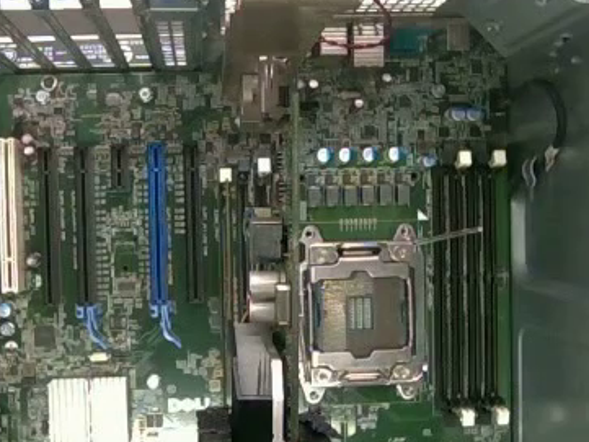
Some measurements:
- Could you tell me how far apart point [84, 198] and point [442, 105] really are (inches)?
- about 8.5 in
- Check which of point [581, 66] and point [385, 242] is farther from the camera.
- point [385, 242]
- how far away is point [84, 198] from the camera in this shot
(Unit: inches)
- about 14.0 in
